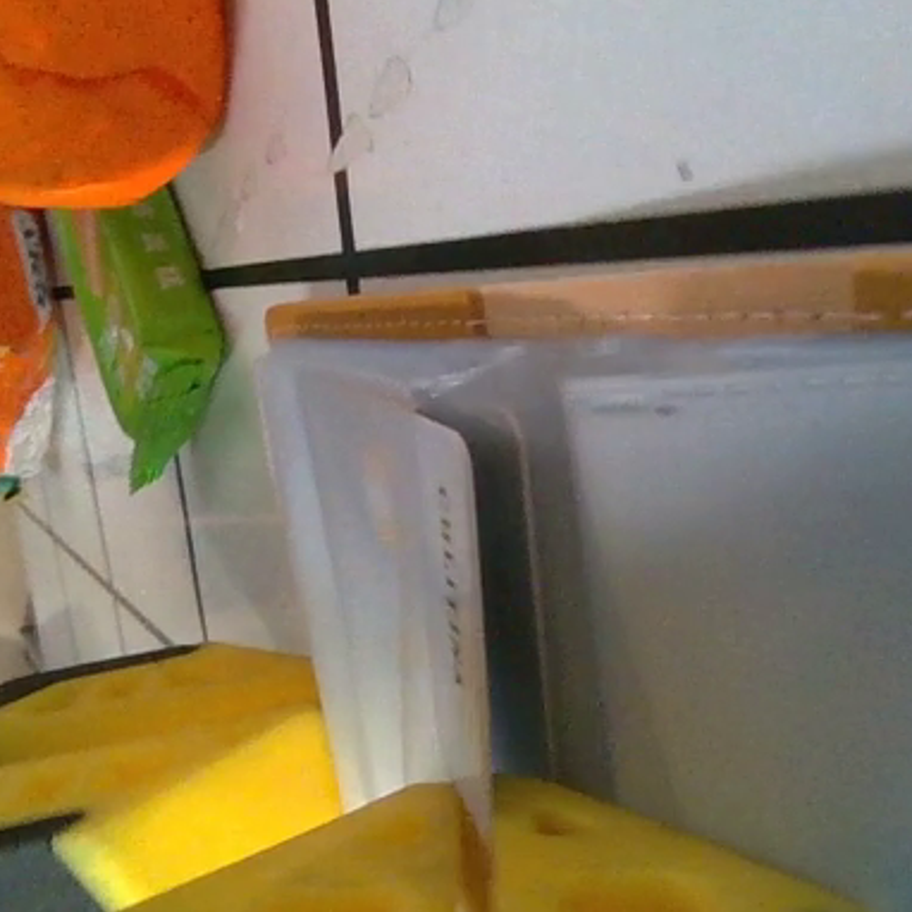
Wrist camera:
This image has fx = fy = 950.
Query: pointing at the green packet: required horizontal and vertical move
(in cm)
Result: 6.3 to the left, 3.2 up
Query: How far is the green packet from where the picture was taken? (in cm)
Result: 17.5
